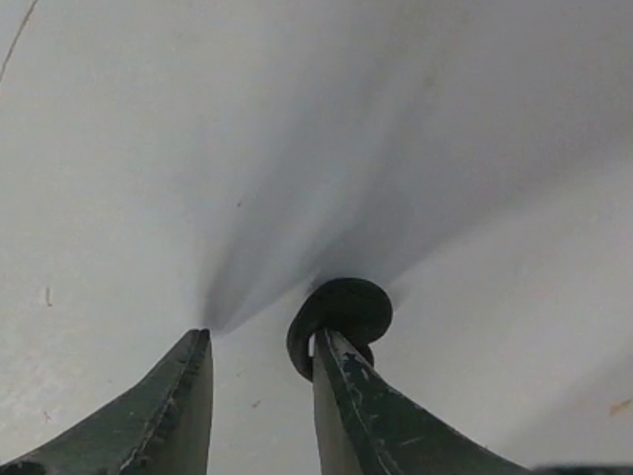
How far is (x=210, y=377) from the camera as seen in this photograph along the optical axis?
0.131 meters

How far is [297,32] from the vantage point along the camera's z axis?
11.9cm

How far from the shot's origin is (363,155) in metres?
0.138

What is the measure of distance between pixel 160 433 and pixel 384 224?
3.09 inches

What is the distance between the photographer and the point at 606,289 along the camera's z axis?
0.187 meters

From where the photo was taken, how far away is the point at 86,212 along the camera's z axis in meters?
0.125

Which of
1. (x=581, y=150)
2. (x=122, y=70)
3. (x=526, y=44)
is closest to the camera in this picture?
(x=122, y=70)

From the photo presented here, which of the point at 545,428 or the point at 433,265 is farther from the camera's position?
the point at 545,428

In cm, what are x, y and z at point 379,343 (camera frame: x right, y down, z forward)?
(1.5, 2.7, 17.2)

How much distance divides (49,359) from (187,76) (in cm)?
6.9

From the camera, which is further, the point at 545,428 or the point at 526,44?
the point at 545,428

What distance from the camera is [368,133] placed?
0.135 m

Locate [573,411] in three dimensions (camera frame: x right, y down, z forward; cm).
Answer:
(8.1, 5.5, 21.9)

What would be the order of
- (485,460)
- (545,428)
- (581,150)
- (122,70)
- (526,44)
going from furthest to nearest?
(545,428) → (581,150) → (526,44) → (122,70) → (485,460)

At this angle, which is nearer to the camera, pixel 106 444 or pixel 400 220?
pixel 106 444

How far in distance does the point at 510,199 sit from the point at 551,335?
5.4 cm

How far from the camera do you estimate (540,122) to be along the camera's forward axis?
0.147 metres

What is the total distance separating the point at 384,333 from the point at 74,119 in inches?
3.51

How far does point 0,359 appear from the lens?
13.8 centimetres

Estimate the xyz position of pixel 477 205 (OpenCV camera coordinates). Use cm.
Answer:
(3.6, -0.7, 15.5)

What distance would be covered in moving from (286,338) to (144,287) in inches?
1.50

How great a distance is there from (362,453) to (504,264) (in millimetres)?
100

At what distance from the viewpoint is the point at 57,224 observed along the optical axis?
0.409ft
